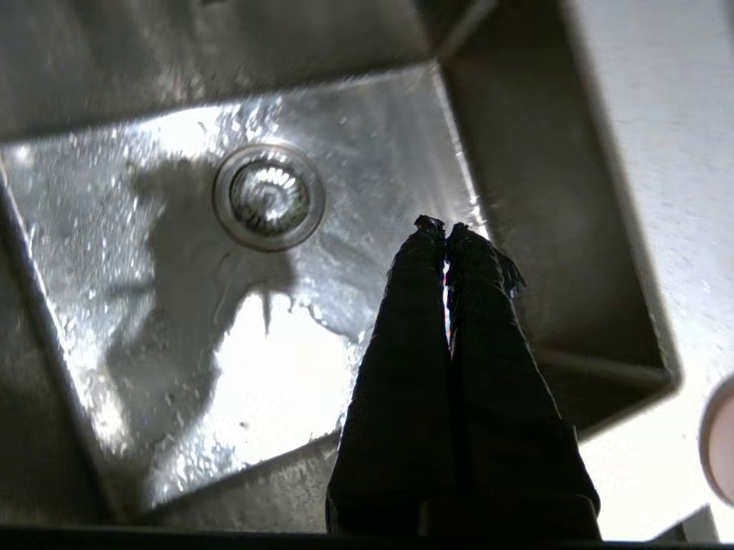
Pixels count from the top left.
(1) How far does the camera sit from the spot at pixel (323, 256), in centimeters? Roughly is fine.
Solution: 55 cm
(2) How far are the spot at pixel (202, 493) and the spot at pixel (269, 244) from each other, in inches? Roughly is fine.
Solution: 10 in
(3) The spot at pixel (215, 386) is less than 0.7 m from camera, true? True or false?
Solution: True
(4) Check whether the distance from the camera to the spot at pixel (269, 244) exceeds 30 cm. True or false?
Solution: True
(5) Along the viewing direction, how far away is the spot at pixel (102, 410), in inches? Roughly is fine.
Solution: 20 in
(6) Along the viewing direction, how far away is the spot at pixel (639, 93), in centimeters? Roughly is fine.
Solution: 42 cm
